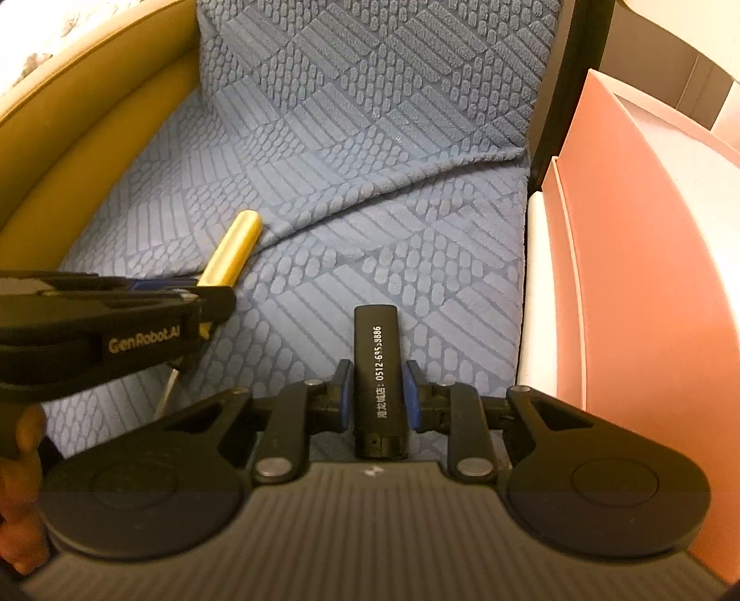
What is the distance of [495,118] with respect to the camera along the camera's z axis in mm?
256

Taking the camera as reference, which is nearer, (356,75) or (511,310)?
(511,310)

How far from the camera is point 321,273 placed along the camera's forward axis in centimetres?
19.8

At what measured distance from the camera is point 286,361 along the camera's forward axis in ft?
0.548

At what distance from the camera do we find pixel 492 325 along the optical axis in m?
0.177

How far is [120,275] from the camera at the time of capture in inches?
7.96

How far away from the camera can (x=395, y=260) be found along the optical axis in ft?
0.662

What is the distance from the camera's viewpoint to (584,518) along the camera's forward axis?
39mm

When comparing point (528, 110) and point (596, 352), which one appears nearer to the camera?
point (596, 352)

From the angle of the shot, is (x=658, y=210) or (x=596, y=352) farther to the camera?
(x=596, y=352)

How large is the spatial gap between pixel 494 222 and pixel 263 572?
8.94 inches

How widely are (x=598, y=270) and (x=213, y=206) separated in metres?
0.263

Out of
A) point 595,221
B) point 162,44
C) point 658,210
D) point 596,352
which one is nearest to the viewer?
point 658,210

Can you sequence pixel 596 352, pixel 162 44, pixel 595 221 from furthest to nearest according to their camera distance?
1. pixel 162 44
2. pixel 595 221
3. pixel 596 352

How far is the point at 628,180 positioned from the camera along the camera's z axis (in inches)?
4.91

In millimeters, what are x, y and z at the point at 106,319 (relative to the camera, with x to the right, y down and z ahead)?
(-89, 10, 86)

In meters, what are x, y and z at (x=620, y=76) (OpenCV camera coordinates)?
(0.188, -0.163, 0.173)

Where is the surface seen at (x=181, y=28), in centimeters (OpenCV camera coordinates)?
(-20.0, -26.7, 23.2)

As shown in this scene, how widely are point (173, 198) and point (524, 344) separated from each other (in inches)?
11.31

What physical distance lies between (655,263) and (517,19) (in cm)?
21.3

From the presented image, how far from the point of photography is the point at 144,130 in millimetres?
267

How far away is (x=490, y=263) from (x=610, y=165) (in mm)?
95

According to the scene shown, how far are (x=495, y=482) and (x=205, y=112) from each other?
390 millimetres
